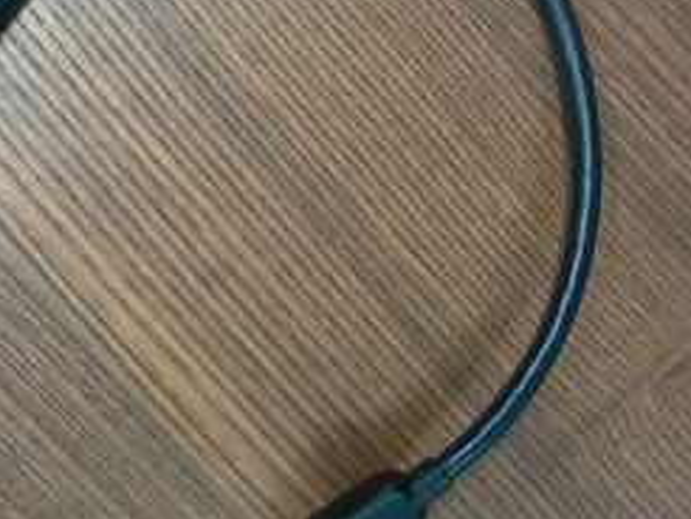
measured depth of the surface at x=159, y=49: 7.3 in
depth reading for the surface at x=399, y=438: 7.8 in
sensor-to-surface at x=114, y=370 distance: 7.2 in
